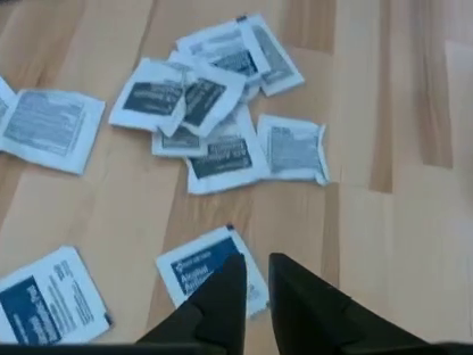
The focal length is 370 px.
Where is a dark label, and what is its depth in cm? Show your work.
Pixel: (152, 98)
Edges: (129, 97), (178, 100)
Span in the image = sqrt((178 - 129)**2 + (100 - 97)**2) = 49 px
Actual span ~ 3.1 cm
Distance = focal length * actual span / span in the image = 370 * 3.1 / 49 = 23.4 cm
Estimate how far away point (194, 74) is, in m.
0.229
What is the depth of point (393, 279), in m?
0.212
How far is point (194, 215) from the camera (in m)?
0.210
